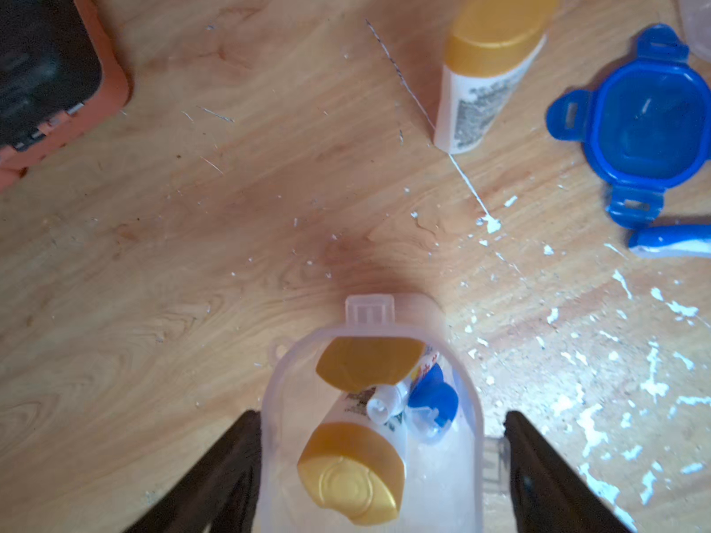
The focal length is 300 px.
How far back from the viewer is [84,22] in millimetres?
230

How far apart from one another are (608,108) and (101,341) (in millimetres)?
425

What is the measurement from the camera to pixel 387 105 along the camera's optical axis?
0.730 ft

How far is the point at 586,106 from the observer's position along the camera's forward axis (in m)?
0.19

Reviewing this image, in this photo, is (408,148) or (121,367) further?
(121,367)

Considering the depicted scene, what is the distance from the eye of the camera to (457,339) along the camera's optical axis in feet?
0.72

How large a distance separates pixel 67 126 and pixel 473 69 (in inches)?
11.59

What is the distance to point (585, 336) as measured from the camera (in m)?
0.20

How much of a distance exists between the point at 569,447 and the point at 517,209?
0.17 m

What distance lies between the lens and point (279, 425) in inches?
4.38

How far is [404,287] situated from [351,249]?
0.05 metres

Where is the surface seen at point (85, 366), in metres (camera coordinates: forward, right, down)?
(0.280, -0.224, 0.078)

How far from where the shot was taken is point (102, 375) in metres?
0.28

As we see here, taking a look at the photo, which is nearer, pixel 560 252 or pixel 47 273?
pixel 560 252

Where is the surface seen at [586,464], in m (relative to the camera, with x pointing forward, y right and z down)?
(0.204, 0.169, 0.135)

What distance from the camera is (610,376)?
0.651 feet

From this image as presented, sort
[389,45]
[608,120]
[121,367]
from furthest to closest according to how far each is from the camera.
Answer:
1. [121,367]
2. [389,45]
3. [608,120]

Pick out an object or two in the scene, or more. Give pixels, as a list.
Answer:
- small tube [382,406]
- filled tub [277,397]
